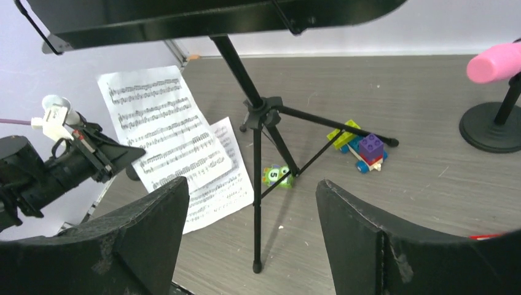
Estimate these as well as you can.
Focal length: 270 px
Operator: If the photo were mistakenly rotated 180 degrees and then flipped top-to-bottom, which side of centre would the pink microphone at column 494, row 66 be on, left or right?
(1) right (2) left
Robot: 2
Operator: Which direction, right or left, would you tug the pink microphone to get it farther from the middle of the image?
(1) left (2) right
Robot: 2
